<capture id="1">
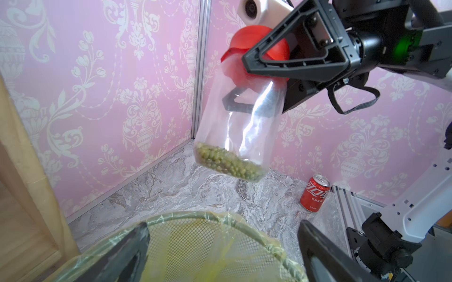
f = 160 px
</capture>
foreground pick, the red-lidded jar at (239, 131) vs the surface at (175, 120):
red-lidded jar at (239, 131)
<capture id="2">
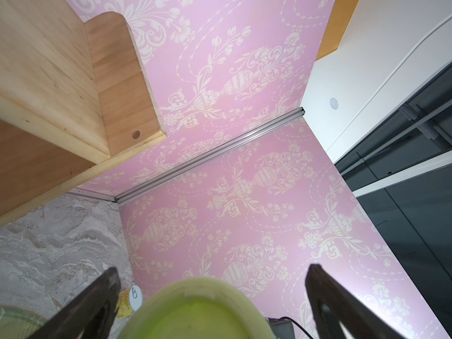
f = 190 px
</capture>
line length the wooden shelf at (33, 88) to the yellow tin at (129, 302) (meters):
0.697
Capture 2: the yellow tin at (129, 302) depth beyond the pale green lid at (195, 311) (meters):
0.518
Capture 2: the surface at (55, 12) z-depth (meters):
0.176
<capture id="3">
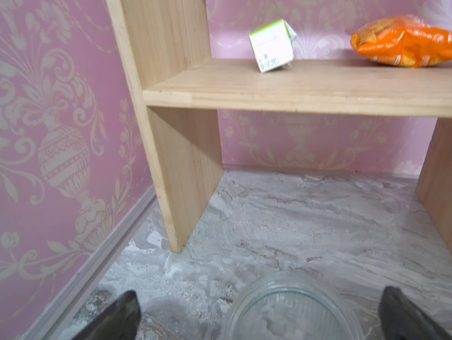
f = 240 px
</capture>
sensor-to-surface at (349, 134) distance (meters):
0.475
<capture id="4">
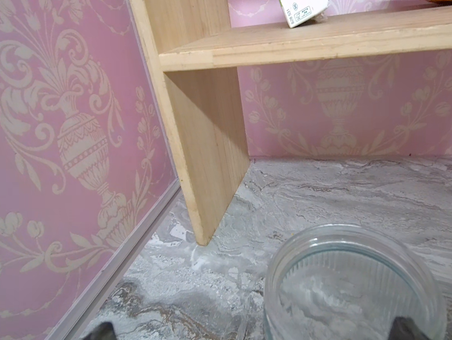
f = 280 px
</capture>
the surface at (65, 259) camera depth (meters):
0.375
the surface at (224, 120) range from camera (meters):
0.399
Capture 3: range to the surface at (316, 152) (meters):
0.515
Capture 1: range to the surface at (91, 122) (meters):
0.428
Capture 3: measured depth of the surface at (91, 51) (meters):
0.418
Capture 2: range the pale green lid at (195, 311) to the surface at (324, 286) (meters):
0.057
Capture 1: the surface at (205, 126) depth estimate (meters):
0.138
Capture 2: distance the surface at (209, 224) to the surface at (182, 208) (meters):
0.145
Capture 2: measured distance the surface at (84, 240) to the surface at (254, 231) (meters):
0.614
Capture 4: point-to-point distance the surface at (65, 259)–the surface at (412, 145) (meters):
0.562
